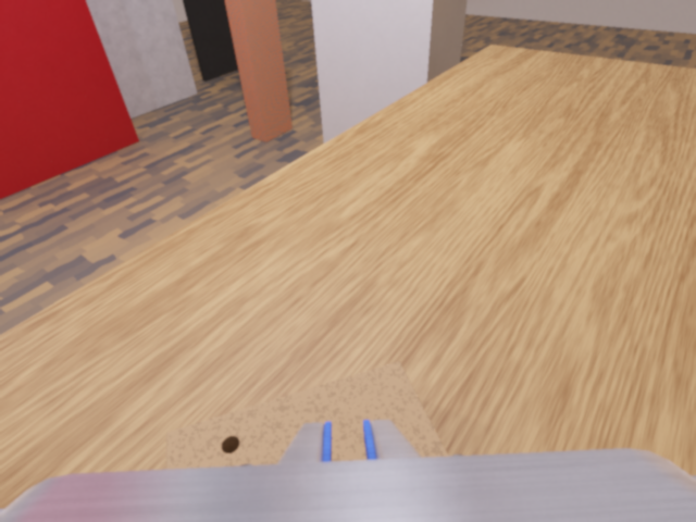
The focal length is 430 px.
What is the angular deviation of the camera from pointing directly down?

50 degrees

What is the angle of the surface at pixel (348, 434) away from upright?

90 degrees

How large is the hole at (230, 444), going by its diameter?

12 millimeters

